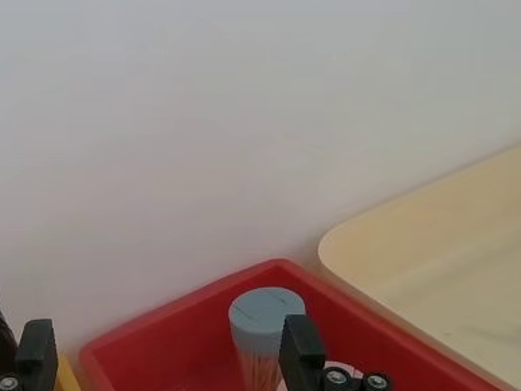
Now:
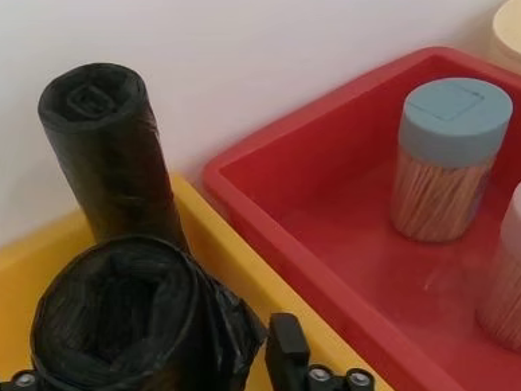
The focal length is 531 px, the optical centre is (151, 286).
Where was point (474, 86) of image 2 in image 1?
[282, 294]
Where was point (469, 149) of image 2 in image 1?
[271, 343]
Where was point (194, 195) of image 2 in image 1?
[67, 371]
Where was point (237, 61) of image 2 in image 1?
[107, 271]
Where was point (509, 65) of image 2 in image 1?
[326, 276]
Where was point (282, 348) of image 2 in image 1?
on the gripper
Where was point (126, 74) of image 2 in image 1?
out of view
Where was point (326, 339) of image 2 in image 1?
out of view
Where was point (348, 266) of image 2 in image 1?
out of view
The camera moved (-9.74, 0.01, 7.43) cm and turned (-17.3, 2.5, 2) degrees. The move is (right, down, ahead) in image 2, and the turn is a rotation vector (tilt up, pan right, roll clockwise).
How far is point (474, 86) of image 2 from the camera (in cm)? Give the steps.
In image 1: (282, 294)
Lens distortion: small
With the camera's turn undone = (282, 294) rotated by (17.3, -2.5, -2) degrees = (260, 126)
Disparity in x = 260 - 474 = -214 px
Pixels from centre = 260 - 151 = 109 px
Depth = (focal length * move right - pixels from centre * move ahead) / disparity = (531 * (-9.74) - 109 * 7.43) / (-214) = (-5171.94 - 809.87) / (-214) = -5981.81 / (-214) = 28.0 cm
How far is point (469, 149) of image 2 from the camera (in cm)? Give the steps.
In image 1: (271, 343)
Lens distortion: small
With the camera's turn undone = (271, 343) rotated by (17.3, -2.5, -2) degrees = (247, 177)
Disparity in x = 247 - 469 = -222 px
Pixels from centre = 247 - 151 = 96 px
Depth = (focal length * move right - pixels from centre * move ahead) / disparity = (531 * (-9.74) - 96 * 7.43) / (-222) = (-5171.94 - 713.28) / (-222) = -5885.22 / (-222) = 26.5 cm
